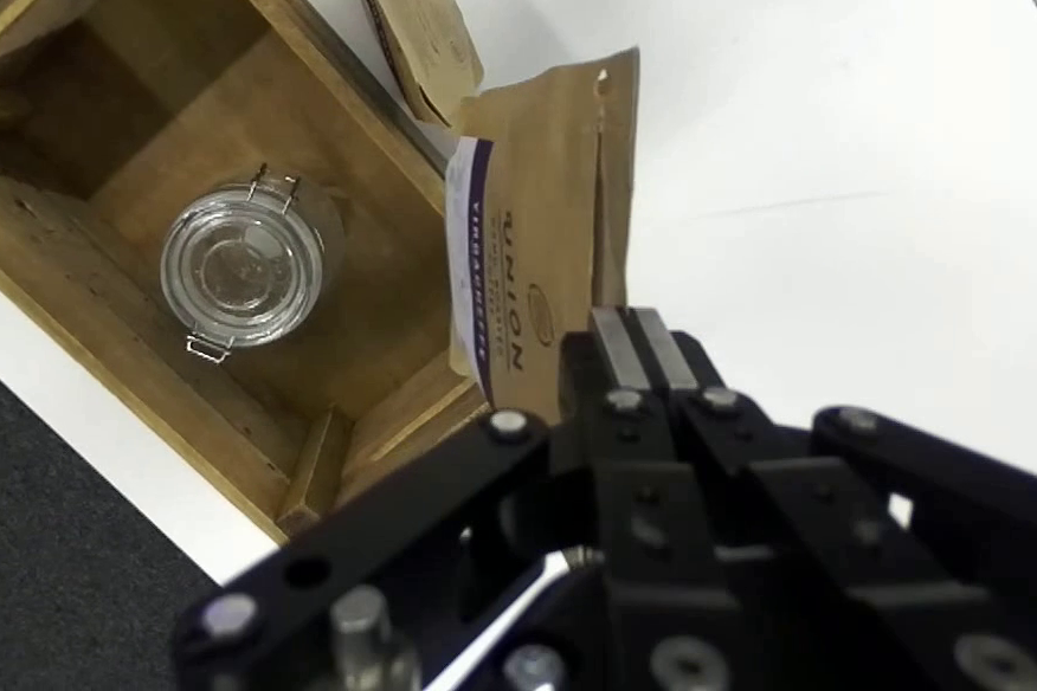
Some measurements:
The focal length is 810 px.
1. Tell me how wide the jar at (250, 260) is. [centimeters] Answer in a sentence.
It's about 12.1 cm across.
